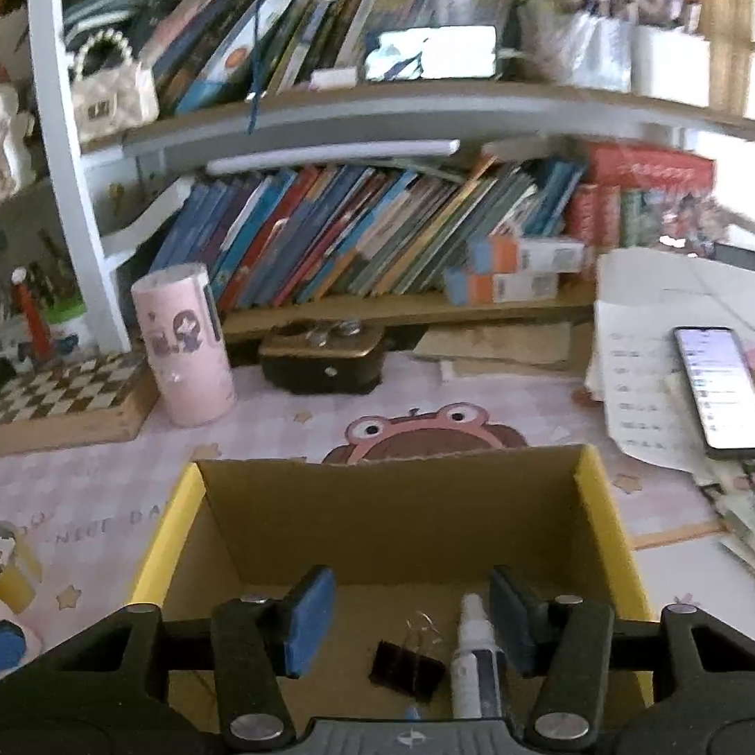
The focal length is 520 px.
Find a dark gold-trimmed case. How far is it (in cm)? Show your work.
Position in the image: (324, 357)
Edge pixels: (258, 357), (382, 358)
Apparent size = √((382 − 258)² + (358 − 357)²) = 124 px
Actual size ≈ 14.2 cm
Depth = focal length × actual size / apparent size = 520 × 14.2 / 124 = 59.5 cm
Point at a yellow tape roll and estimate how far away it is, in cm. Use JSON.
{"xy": [5, 561], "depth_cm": 33.0}
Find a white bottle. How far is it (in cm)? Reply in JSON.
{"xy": [473, 658], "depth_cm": 28.2}
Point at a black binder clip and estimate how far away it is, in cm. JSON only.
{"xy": [403, 669], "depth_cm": 30.3}
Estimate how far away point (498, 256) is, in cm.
63.7
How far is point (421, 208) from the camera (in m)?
0.638
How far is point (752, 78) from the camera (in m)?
0.478
